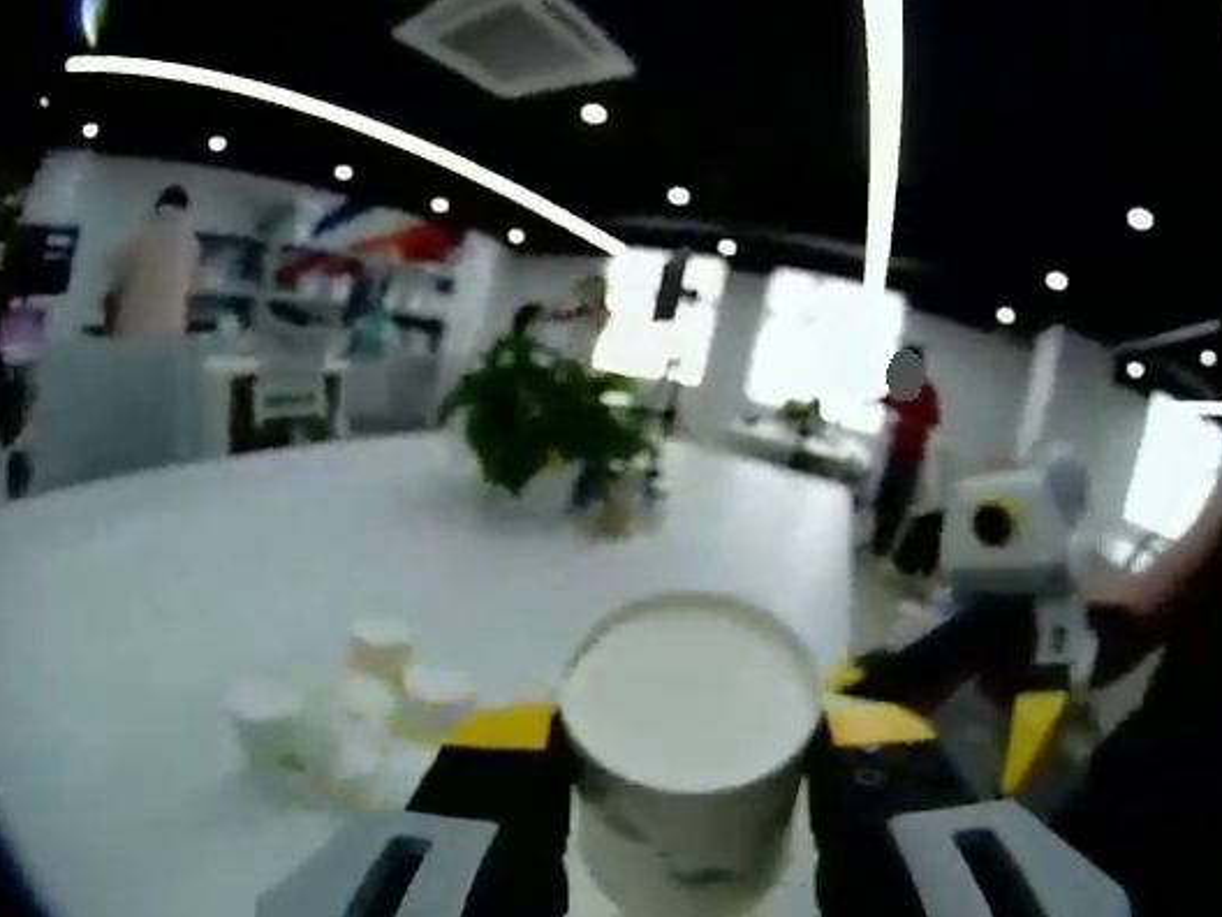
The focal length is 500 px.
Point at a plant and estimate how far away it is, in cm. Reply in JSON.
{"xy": [535, 408], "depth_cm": 73.2}
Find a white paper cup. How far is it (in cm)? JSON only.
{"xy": [688, 705], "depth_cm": 9.0}
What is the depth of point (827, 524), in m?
1.27
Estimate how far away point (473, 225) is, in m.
5.17
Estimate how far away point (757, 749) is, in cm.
8.0
